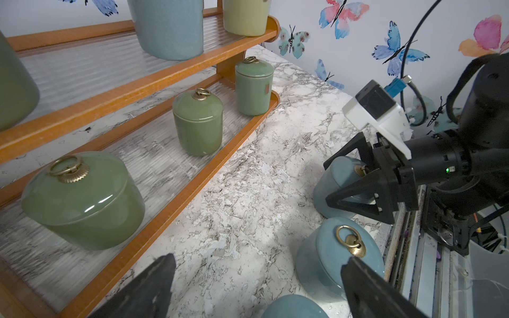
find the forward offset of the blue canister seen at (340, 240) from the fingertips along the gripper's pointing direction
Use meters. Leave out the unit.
0.068
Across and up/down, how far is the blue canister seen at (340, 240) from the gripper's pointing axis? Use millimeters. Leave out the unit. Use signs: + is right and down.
(86, 62)
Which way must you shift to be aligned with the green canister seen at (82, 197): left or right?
left
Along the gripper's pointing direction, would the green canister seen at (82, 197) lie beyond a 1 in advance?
Yes
